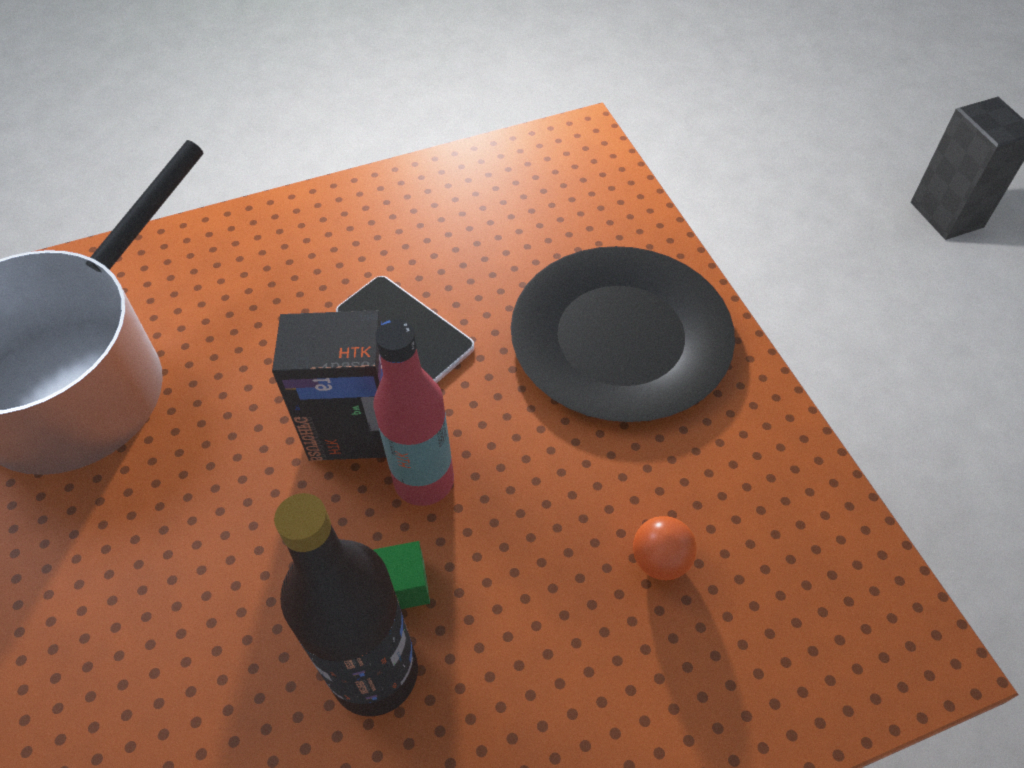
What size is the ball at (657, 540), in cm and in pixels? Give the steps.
Actual size ≈ 5.5 cm
Opposite edges: (642, 525), (687, 570)
Size in pixels = √((687 − 642)² + (570 − 525)²) = 64 px
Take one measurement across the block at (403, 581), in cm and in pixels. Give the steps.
Actual size ≈ 5.6 cm
Opposite edges: (396, 545), (408, 607)
Size in pixels = √((408 − 396)² + (607 − 545)²) = 63 px
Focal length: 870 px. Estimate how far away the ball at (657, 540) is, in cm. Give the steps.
Distance from the camera = focal length × actual size ÷ size in pixels = 870 × 5.5 ÷ 64 = 74.8 cm
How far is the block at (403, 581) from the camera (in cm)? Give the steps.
Distance from the camera = focal length × actual size ÷ size in pixels = 870 × 5.6 ÷ 63 = 77.3 cm
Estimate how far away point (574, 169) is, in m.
1.118
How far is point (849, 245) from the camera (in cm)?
190.7
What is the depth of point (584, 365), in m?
0.935
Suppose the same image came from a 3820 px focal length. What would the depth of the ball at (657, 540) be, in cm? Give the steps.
Distance from the camera = focal length × actual size ÷ size in pixels = 3820 × 5.5 ÷ 64 = 328.3 cm
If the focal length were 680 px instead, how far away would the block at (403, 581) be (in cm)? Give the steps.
Distance from the camera = focal length × actual size ÷ size in pixels = 680 × 5.6 ÷ 63 = 60.4 cm
